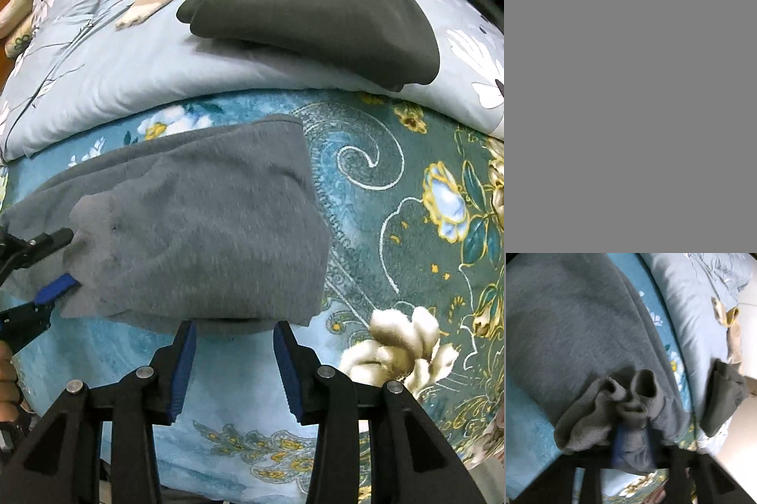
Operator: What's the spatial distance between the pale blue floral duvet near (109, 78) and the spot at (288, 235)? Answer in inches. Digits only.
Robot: 11.4
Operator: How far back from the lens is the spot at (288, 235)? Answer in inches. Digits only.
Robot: 7.3
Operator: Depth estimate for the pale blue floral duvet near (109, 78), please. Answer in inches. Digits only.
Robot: 7.8
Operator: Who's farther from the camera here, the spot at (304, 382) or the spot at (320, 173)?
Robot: spot at (320, 173)
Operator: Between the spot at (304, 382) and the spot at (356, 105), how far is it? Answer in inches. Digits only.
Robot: 10.0
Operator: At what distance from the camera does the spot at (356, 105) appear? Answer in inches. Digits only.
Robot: 7.8
